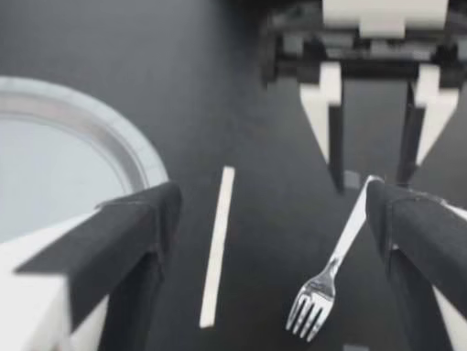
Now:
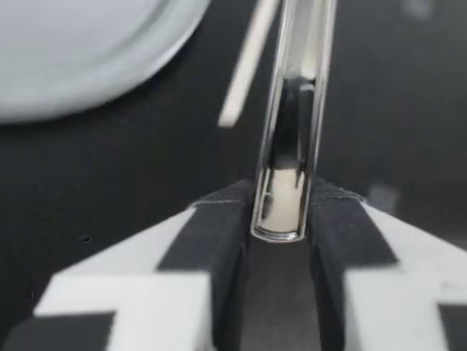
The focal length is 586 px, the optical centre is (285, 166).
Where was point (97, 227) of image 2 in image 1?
out of view
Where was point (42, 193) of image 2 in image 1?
out of view
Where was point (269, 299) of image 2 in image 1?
out of view
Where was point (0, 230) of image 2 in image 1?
out of view
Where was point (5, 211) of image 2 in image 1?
out of view
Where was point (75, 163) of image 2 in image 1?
out of view
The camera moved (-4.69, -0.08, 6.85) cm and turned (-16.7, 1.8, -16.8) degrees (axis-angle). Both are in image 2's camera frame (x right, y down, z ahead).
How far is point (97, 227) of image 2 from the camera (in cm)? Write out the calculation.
Same point in image 1: out of view, so can't triangulate
Estimated depth ≈ 28.6 cm
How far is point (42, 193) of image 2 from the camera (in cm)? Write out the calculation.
Same point in image 1: out of view, so can't triangulate
Estimated depth ≈ 28.4 cm
